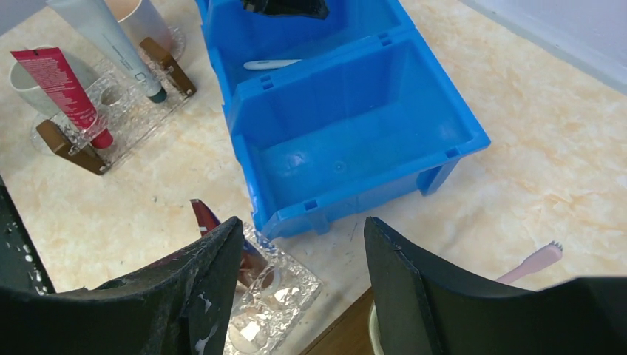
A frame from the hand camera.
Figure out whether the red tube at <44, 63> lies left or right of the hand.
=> Left.
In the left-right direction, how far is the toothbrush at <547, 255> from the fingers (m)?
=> 0.148 m to the right.
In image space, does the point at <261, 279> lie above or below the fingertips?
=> Below.
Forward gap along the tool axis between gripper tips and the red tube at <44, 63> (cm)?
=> About 24.2 cm.
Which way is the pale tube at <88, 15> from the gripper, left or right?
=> Left.
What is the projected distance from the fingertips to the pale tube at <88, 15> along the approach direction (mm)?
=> About 279 mm.
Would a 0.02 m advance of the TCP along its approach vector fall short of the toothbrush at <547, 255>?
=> No.
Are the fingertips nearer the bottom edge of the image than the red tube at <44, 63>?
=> Yes.
